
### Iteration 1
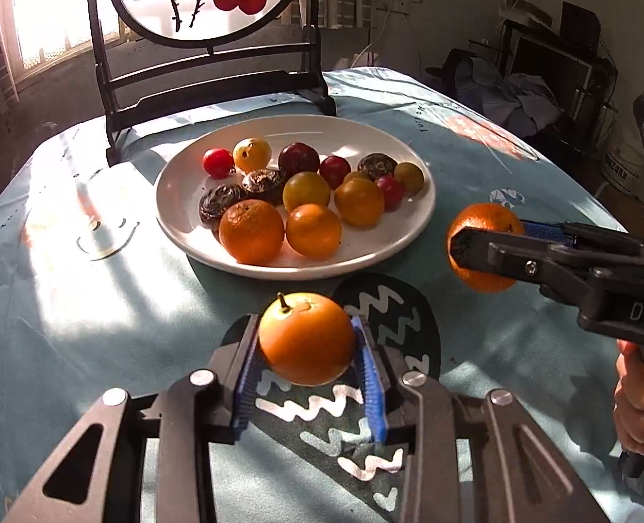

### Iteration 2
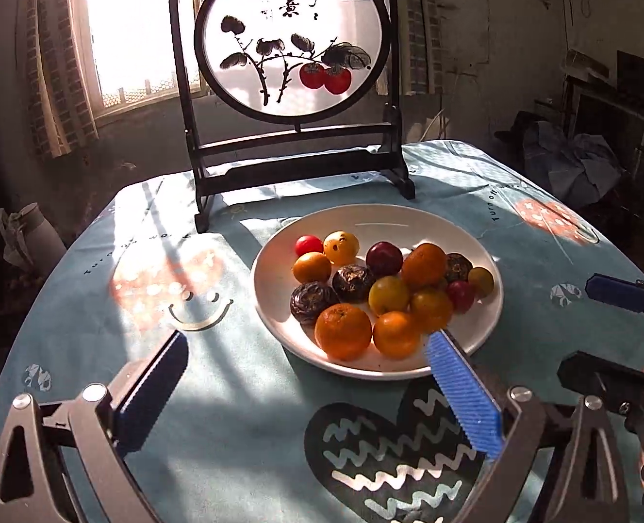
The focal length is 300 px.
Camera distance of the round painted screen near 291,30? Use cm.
34.9 cm
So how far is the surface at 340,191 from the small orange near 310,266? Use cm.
24.4 cm
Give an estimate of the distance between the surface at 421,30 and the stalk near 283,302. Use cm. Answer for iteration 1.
145.1 cm
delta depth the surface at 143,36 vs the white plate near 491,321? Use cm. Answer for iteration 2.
47.1 cm
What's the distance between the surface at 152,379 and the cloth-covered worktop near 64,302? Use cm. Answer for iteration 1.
11.4 cm
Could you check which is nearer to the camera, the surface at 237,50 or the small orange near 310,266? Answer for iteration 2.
The small orange near 310,266
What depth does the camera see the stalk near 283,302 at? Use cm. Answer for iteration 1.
10.1 cm
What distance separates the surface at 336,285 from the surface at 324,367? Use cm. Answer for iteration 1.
11.6 cm
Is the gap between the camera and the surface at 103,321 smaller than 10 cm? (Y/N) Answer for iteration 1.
N
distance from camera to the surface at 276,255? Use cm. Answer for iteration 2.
33.2 cm
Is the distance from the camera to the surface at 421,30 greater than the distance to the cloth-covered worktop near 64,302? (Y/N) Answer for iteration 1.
Y
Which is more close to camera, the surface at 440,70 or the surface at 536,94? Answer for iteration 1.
The surface at 536,94
